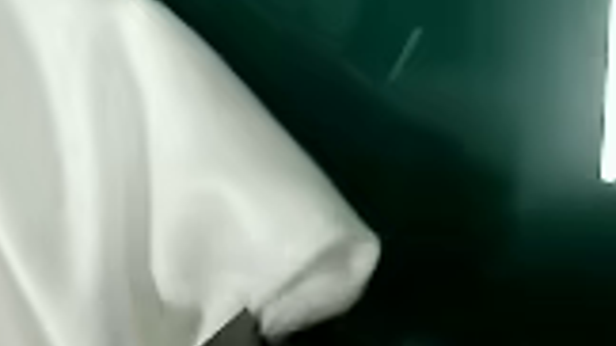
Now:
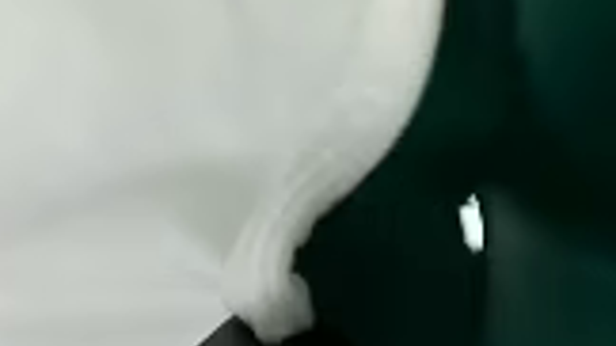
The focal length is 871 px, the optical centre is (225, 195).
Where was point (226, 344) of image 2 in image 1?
on the gripper
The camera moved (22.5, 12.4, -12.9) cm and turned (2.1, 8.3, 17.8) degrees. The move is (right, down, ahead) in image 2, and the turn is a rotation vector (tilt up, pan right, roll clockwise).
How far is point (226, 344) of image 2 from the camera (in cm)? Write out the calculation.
Same point in image 1: it moves with the camera, so can't triangulate
Depth by eye ≈ 14.3 cm
